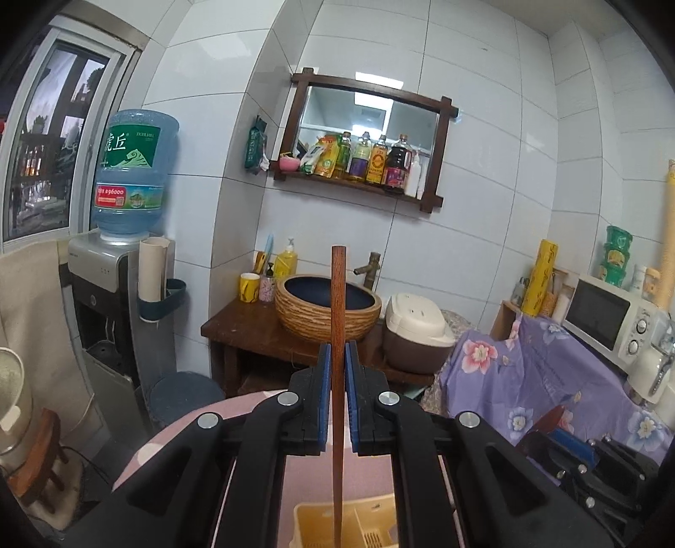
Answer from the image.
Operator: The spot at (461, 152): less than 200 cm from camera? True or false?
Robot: True.
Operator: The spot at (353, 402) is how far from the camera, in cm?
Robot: 7.9 cm.
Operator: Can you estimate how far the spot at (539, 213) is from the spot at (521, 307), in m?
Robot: 0.520 m.
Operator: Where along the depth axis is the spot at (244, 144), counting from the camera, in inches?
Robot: 30.2 in.
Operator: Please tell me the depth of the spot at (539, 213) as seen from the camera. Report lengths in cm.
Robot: 103.5 cm.
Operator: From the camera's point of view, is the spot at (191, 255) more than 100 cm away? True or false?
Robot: False.
